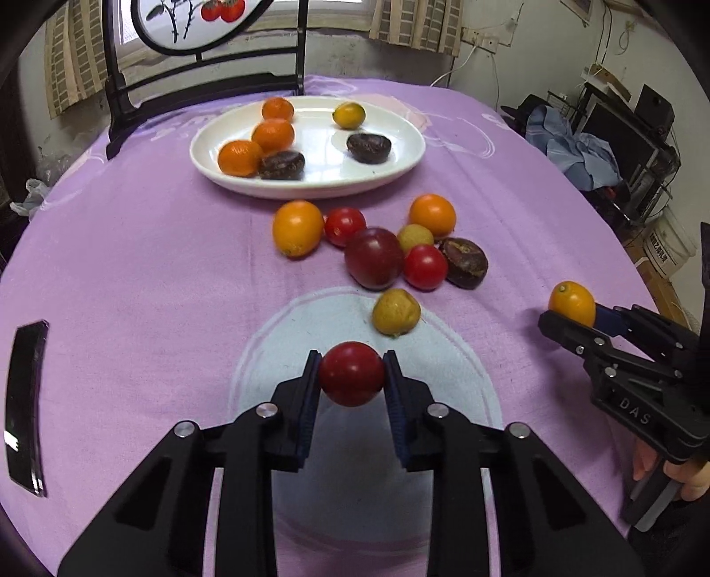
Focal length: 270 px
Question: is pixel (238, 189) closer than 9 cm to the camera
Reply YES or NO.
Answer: NO

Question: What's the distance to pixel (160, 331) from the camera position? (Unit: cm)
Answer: 14.7 cm

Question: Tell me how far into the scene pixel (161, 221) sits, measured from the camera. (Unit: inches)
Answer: 7.8 in

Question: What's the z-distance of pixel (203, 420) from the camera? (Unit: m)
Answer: 0.123 m

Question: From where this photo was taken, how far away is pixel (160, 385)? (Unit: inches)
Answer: 5.1 in

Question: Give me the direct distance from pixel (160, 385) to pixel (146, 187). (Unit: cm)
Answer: 22.8 cm

